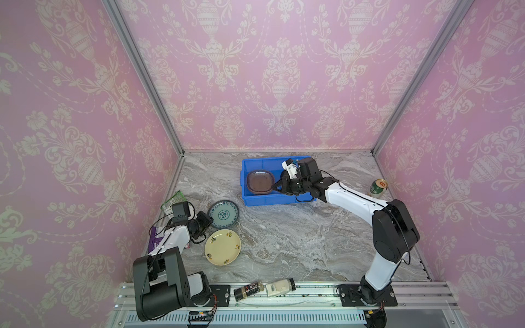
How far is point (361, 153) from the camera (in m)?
1.231
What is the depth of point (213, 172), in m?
1.143
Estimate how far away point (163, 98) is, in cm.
100.4
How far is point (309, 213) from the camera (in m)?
0.976
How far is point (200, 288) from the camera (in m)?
0.644
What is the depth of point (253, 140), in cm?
121.2
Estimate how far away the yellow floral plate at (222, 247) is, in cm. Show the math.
Edge pixels: (204, 247), (241, 247)
Actual size ≈ 15.4 cm
Size in pixels = 241 − 204 = 37 px
Focal length ≈ 200 px
Distance = focal length × actual size ÷ size in pixels = 200 × 15.4 ÷ 37 = 83.2 cm
